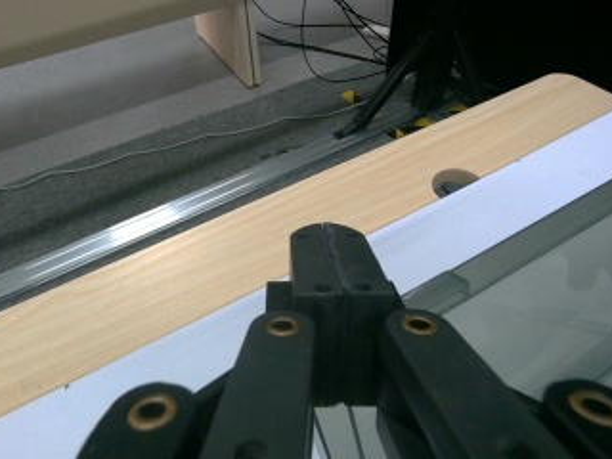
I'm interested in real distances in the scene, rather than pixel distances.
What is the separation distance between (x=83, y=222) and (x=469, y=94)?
3.830ft

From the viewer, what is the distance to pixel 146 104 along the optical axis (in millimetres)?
1525

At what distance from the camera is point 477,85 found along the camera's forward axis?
1.164m

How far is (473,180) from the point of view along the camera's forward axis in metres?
0.388

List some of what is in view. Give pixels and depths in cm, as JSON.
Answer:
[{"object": "pale wood-grain table", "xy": [173, 287], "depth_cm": 32.1}]

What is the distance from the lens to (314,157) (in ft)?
4.122

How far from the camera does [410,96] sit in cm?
140.8

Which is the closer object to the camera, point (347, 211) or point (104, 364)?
point (104, 364)

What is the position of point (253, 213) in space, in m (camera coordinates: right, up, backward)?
(-0.047, 0.014, -0.369)

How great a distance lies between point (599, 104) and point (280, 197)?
1.171ft

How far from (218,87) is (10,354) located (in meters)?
1.456

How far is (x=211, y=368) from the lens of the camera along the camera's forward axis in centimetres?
26.0

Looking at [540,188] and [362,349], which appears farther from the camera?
[540,188]

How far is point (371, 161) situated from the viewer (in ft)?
1.343

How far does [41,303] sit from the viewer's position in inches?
12.33

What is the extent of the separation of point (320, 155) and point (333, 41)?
71.5 cm

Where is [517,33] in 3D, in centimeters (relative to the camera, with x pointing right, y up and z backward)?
(50.2, 46.7, -99.9)

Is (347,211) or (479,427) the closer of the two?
(479,427)
